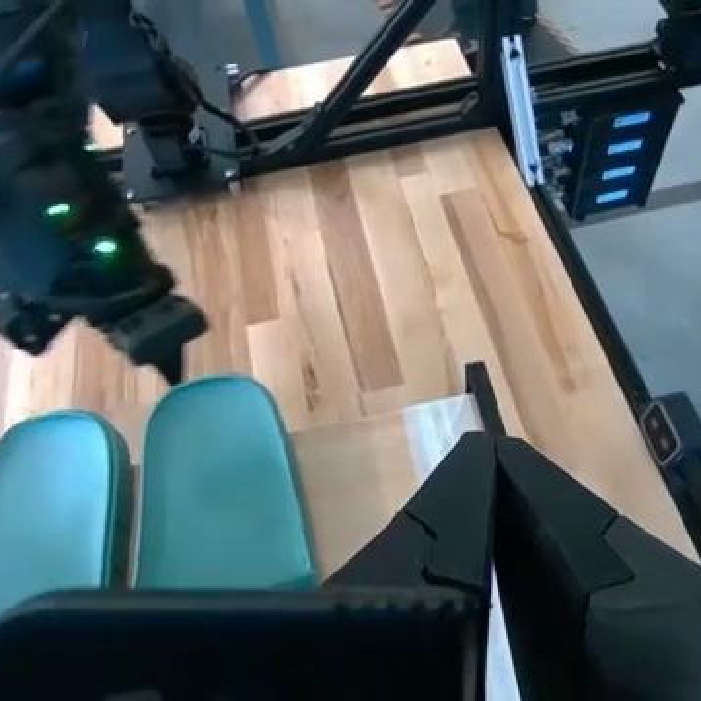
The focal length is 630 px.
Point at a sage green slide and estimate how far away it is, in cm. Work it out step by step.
Position in the image: (224, 524)
Edges: (143, 482), (298, 482)
Apparent size = 298 - 143 = 155 px
True size ≈ 8.4 cm
Depth = focal length × true size / apparent size = 630 × 8.4 / 155 = 34.1 cm
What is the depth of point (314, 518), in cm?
35.9
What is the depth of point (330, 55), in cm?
214.0
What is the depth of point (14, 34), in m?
0.317
